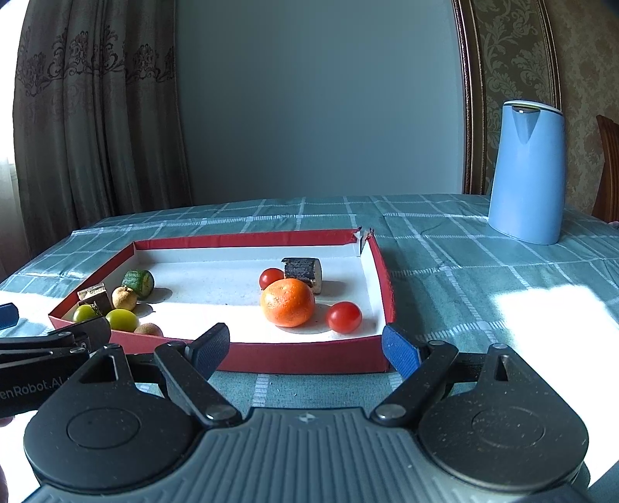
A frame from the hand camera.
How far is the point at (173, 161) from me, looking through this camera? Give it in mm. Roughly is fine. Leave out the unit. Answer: 1252
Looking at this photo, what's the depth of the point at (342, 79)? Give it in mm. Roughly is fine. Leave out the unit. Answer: 955
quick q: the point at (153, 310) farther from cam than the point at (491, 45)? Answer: no
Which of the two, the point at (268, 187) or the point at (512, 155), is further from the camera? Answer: point at (268, 187)
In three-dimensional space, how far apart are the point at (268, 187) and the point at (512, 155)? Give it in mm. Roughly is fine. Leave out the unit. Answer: 1015
